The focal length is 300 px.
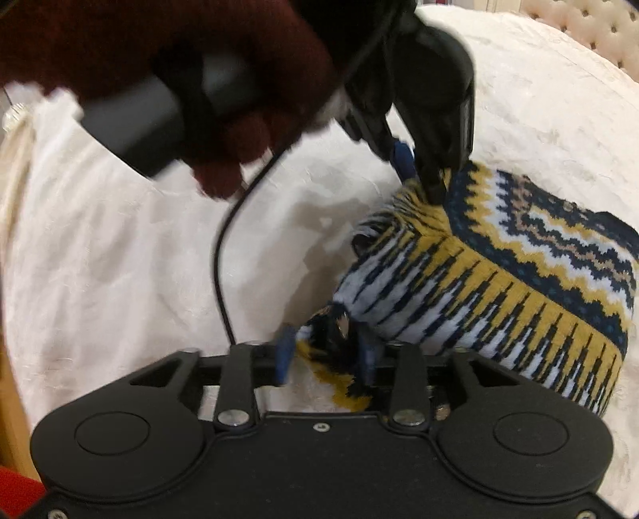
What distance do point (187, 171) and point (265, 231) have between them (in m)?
0.114

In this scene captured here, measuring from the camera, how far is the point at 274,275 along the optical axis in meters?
0.194

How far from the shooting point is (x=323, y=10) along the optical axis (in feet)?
0.260

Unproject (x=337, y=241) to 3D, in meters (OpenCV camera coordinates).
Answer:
(0.008, -0.018, 0.204)

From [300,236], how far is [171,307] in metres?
0.103

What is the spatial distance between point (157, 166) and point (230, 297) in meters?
0.111

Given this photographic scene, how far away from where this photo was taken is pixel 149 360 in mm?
164

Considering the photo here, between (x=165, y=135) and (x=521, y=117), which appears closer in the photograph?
(x=165, y=135)

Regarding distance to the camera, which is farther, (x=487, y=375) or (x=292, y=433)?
(x=487, y=375)

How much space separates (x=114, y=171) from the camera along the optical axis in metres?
0.256

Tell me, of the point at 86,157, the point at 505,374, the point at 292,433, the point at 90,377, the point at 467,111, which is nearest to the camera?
the point at 292,433

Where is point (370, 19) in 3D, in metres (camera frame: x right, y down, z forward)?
(0.017, -0.095, 0.084)

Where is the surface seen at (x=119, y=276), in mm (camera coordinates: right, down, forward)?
(-162, 7, 196)

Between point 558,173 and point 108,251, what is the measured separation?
45.9cm

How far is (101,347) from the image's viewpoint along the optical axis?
0.167m

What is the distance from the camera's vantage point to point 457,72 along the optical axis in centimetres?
9.3

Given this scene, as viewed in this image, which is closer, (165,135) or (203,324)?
(165,135)

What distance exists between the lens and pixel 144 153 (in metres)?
0.082

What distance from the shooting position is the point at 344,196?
22.5 cm

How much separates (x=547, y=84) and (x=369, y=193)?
55.0 centimetres

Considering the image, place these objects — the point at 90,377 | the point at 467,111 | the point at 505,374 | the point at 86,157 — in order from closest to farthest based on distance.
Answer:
the point at 505,374 < the point at 467,111 < the point at 90,377 < the point at 86,157

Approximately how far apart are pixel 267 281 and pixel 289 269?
0.054ft

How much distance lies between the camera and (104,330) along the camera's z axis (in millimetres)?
174
